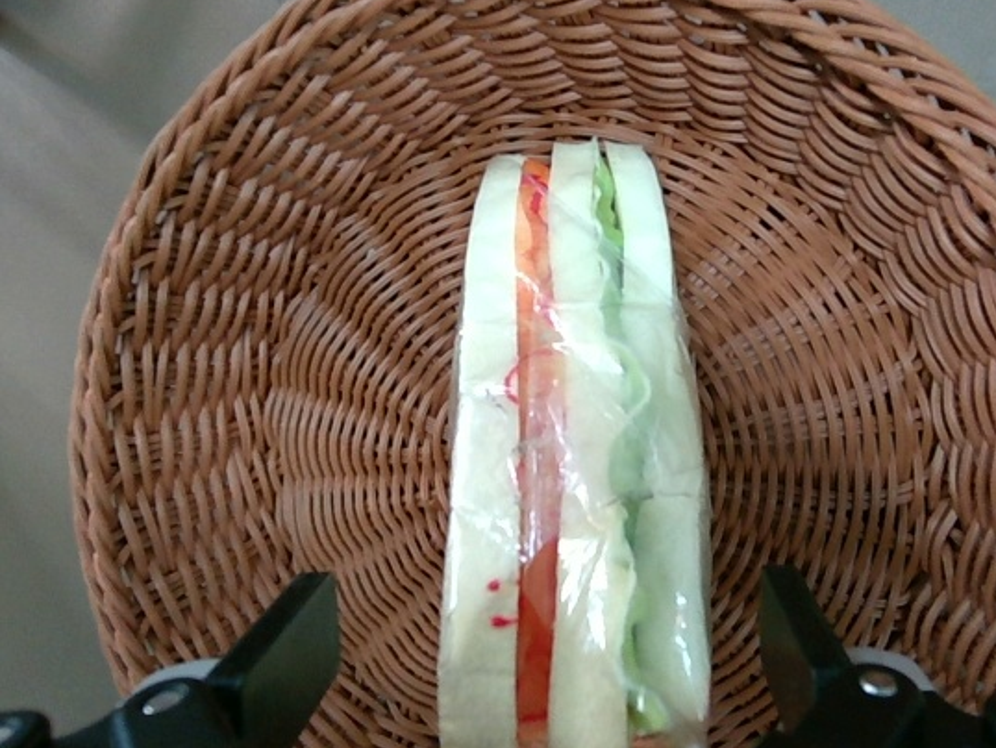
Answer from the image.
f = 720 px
**Please report the left/right offset of the basket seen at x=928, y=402 from the gripper. (in cm)**
It's 10.6 centimeters to the right.

**How far left/right must the TCP travel to sit in line with the sandwich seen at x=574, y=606, in cm?**
Roughly 0.8 centimeters to the right for the sandwich.

**What's the distance from my viewpoint to the basket, in cm?**
That's 20.2 centimeters.

